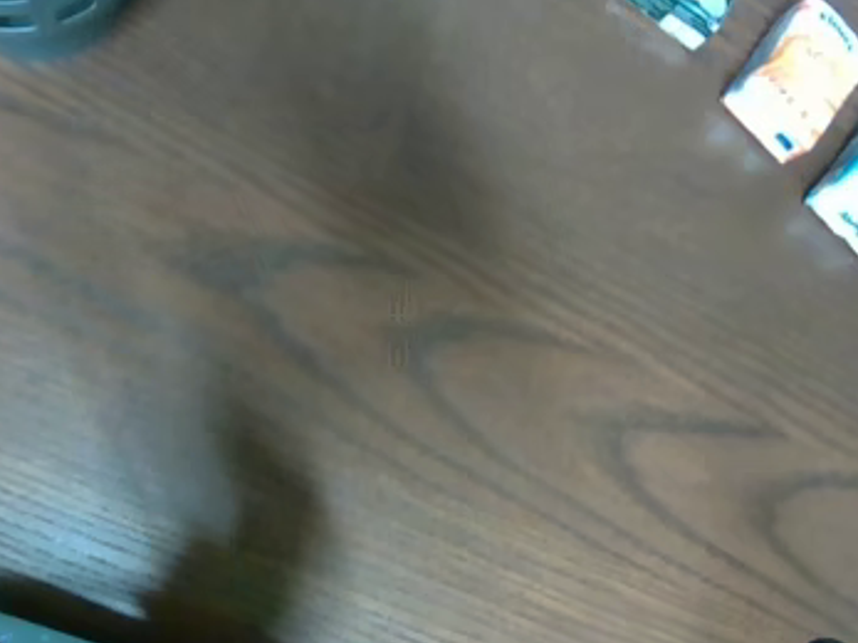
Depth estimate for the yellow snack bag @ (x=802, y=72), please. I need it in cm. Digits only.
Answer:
42.4
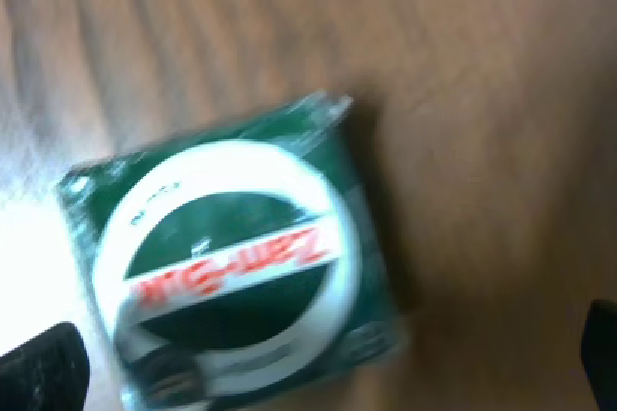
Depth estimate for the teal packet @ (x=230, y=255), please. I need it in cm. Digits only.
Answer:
11.0
